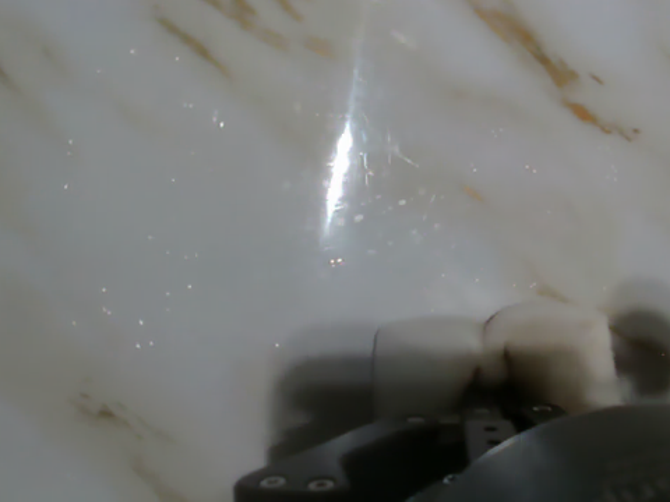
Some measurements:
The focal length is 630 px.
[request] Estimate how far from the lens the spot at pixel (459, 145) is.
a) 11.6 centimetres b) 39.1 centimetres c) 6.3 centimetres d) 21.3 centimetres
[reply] d
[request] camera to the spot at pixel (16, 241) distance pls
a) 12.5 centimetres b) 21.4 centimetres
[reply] b
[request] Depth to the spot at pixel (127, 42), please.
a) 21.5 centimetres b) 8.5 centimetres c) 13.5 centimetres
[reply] a
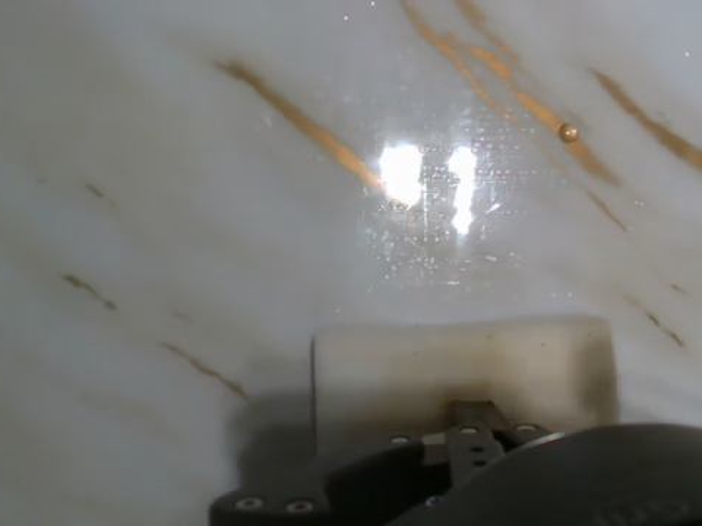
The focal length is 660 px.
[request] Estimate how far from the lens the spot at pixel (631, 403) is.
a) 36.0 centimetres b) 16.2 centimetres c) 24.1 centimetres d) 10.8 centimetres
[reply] c
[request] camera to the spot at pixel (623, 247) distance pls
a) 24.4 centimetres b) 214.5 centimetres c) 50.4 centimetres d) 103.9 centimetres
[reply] a
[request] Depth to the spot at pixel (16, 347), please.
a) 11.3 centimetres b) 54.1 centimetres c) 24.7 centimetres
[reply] c
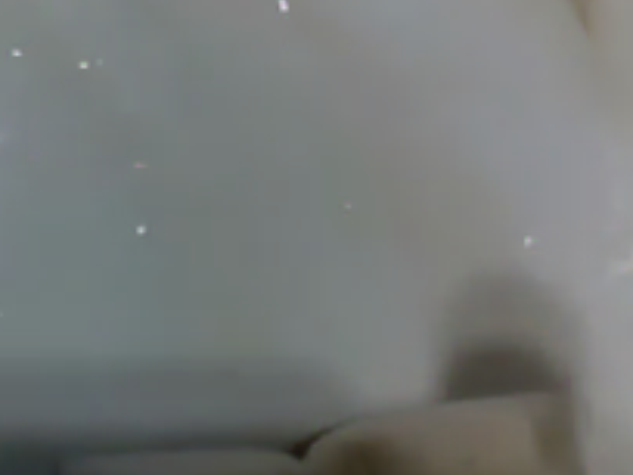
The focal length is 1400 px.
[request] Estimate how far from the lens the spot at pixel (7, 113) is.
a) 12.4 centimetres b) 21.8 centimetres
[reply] b
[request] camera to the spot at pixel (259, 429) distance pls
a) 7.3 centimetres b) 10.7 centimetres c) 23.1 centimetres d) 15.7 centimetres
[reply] c
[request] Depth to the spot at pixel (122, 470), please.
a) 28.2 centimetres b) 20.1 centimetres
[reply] b
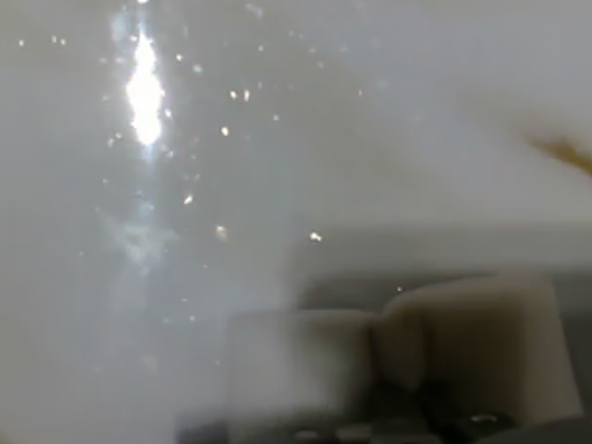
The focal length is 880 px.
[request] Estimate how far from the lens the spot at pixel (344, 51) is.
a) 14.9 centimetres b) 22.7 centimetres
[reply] b
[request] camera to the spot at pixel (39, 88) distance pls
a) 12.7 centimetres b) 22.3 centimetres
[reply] b
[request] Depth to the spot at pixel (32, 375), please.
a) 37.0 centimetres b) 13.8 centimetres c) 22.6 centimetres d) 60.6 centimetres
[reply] c
